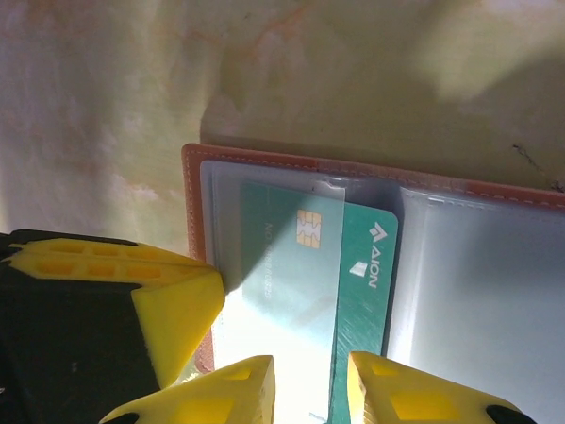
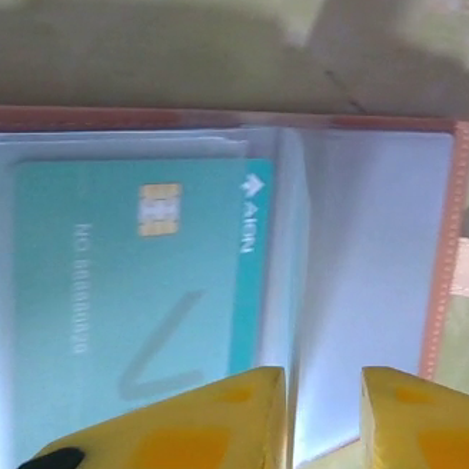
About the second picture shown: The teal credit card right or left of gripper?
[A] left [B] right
[A] left
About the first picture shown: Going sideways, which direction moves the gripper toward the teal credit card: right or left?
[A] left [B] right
[B] right
